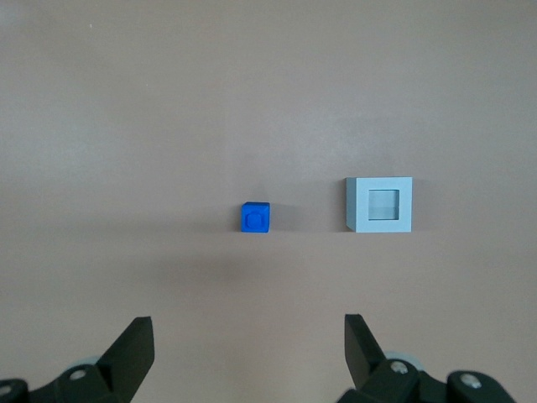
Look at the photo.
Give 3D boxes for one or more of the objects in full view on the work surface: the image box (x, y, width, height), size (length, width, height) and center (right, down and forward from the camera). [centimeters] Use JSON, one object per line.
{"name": "light blue square block", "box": [346, 177, 67, 56], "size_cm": [9.6, 9.0, 8.0], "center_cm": [18.5, 0.3, 56.5]}
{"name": "small blue cube", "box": [241, 202, 29, 31], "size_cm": [4.8, 4.7, 7.3], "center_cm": [-2.0, 2.5, 57.6]}

